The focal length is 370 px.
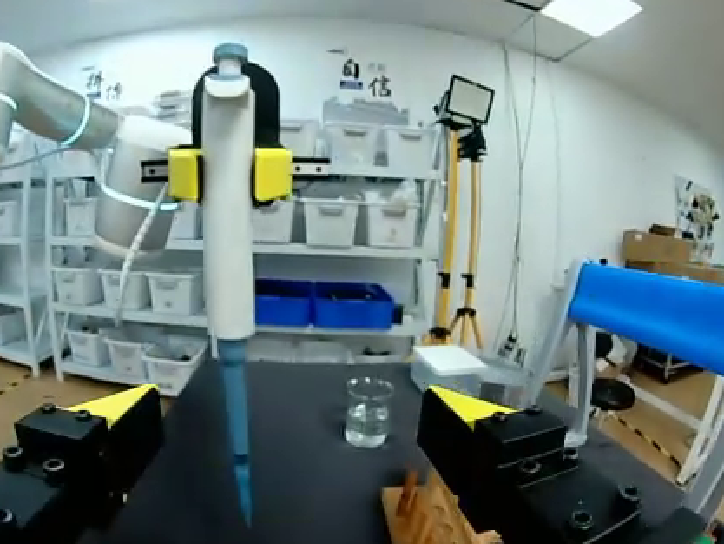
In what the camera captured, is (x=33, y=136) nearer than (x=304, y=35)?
Yes

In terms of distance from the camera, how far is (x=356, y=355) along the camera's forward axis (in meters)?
2.363

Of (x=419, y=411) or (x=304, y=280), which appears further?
(x=304, y=280)

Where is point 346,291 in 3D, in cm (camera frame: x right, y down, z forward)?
(-9.9, 12.1, 235.1)

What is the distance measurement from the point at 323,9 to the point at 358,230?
166.1 cm

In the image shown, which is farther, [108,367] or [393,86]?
[393,86]

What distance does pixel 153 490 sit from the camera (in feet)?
0.995

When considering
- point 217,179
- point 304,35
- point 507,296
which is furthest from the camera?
point 507,296

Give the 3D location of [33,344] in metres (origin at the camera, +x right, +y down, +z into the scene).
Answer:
(-2.119, 0.517, 1.655)

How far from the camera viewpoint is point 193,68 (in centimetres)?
213.1

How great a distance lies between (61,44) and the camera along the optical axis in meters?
1.841

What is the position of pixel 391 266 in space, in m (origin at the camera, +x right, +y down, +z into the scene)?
(0.201, -0.035, 2.482)

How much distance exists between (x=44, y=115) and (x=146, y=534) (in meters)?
0.609

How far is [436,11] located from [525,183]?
1.423 m

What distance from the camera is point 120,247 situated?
0.355m

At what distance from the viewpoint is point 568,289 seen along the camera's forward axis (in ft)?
1.340

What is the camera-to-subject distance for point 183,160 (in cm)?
14.6

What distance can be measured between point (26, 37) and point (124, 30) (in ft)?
3.013

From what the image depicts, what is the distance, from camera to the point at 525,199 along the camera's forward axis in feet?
8.512

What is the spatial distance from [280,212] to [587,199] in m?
2.578

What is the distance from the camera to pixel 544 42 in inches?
90.60

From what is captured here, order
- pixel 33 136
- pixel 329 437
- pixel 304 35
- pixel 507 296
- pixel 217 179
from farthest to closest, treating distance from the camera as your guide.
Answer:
1. pixel 507 296
2. pixel 304 35
3. pixel 33 136
4. pixel 329 437
5. pixel 217 179

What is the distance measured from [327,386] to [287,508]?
1.103ft
